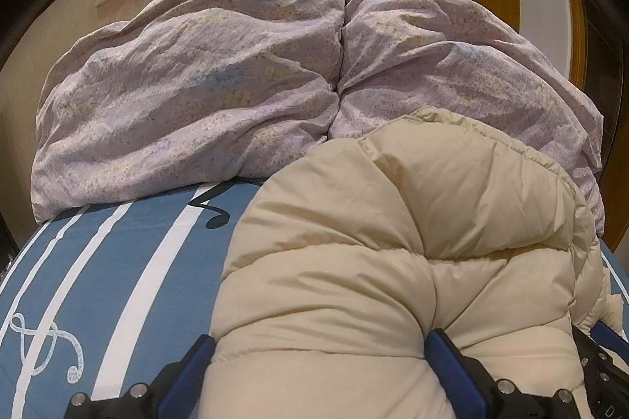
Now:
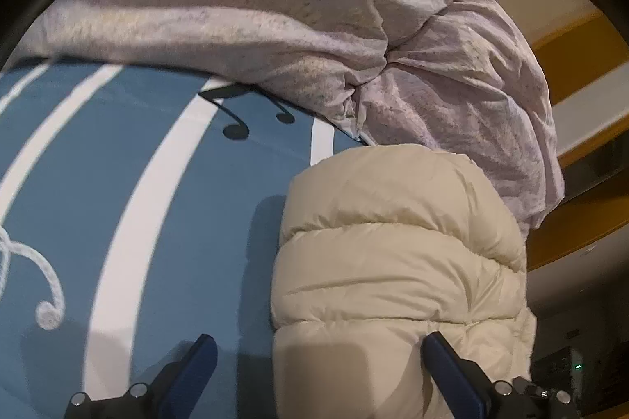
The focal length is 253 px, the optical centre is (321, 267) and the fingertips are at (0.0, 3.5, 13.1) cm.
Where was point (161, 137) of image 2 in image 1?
[157, 245]
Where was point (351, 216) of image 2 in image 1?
[255, 251]
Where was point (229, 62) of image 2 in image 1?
[205, 168]
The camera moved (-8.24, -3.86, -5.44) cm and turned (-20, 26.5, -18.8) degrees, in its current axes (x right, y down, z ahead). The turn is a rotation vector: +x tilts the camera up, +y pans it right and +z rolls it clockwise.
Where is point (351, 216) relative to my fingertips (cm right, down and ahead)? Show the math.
Same point in image 1: (255, 251)
Lens distortion: small
With the camera's turn undone = (255, 251) rotated by (20, -26.5, 18.8) degrees = (114, 81)
Parallax in x = 114 - 351 = -237 px
Pixels from centre = 114 - 321 = -207 px
Depth = (focal length · move right - pixels from centre · move ahead) / parallax = (253 · (-8.24) - (-207) · (-5.44)) / (-237) = (-2084.72 - 1126.08) / (-237) = -3210.8 / (-237) = 13.5 cm
Right of the camera = (x - centre x) · depth / focal length = (351 - 321) · 13.5 / 253 = 1.6 cm
Down from the camera = (y - centre y) · depth / focal length = (216 - 267) · 13.5 / 253 = -2.7 cm
From the fingertips = (right, down, depth) - fingertips = (1.6, -2.7, 13.5) - (0.0, 3.5, 13.1) = (1.6, -6.2, 0.4) cm
Between the fingers? no
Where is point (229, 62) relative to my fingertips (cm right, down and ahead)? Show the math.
Same point in image 1: (205, 168)
Lens distortion: too large to triangulate
Estimated depth ≈ 17.8 cm
Right of the camera ≈ -9.2 cm
Down from the camera ≈ -20.5 cm
From the fingertips = (right, down, depth) - fingertips = (-9.2, -20.5, 17.8) - (0.0, 3.5, 13.1) = (-9.2, -24.0, 4.7) cm
Between the fingers? no
